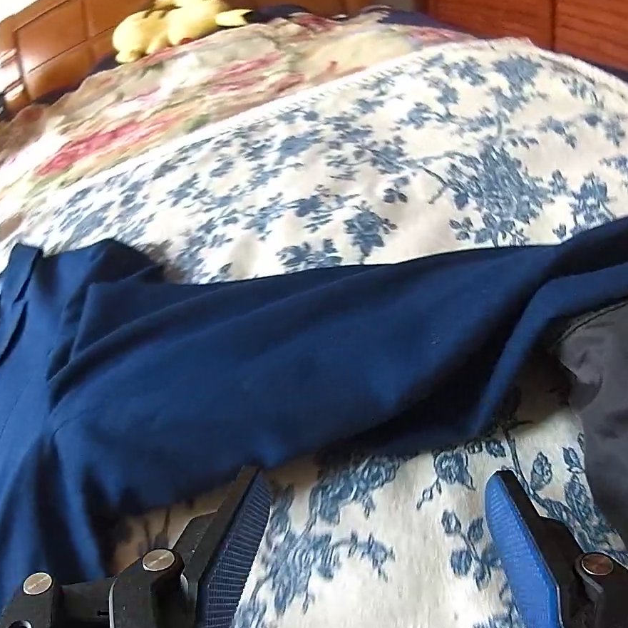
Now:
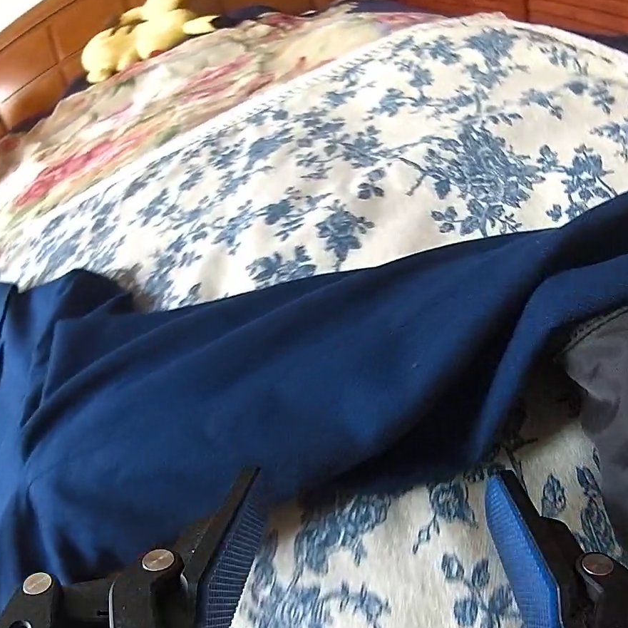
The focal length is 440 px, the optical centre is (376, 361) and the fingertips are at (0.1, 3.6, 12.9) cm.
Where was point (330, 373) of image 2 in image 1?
[358, 347]
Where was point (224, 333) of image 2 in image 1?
[260, 306]
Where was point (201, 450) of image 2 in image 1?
[238, 404]
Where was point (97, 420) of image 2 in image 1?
[133, 373]
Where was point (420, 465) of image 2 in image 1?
[427, 432]
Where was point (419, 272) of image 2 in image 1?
[436, 271]
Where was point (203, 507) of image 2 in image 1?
[233, 455]
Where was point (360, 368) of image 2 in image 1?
[385, 344]
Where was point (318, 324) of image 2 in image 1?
[347, 306]
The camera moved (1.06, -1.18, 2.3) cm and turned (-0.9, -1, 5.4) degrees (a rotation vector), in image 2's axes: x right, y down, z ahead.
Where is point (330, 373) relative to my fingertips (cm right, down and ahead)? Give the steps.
Match in image 1: (358, 347)
Lens distortion: small
Without the rotation = (358, 347) rotated by (0.9, 1, -5.4) degrees = (364, 341)
Shift in x = 364 - 330 = 34 px
Pixels from centre = 364 - 376 = -12 px
Depth = (focal length · move right - pixels from centre · move ahead) / shift = (440 · 1.06 - (-12) · 2.3) / 34 = (466.4 - (-27.6)) / 34 = 494 / 34 = 14.5 cm
Right of the camera = (x - centre x) · depth / focal length = (330 - 376) · 14.5 / 440 = -1.5 cm
Down from the camera = (y - centre y) · depth / focal length = (373 - 361) · 14.5 / 440 = 0.4 cm
From the fingertips = (right, down, depth) - fingertips = (-1.5, 0.4, 14.5) - (0.1, 3.6, 12.9) = (-1.6, -3.2, 1.6) cm
Would closing now pinch that exact spot? no
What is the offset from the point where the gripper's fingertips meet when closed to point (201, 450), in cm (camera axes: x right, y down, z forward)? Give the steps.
Match in image 1: (238, 404)
Lens distortion: too large to triangulate
Depth by eye ≈ 13.5 cm
Right of the camera ≈ -5.8 cm
Down from the camera ≈ 2.9 cm
From the fingertips = (right, down, depth) - fingertips = (-5.8, 2.9, 13.5) - (0.1, 3.6, 12.9) = (-5.9, -0.7, 0.6) cm
Would closing now pinch that exact spot? no
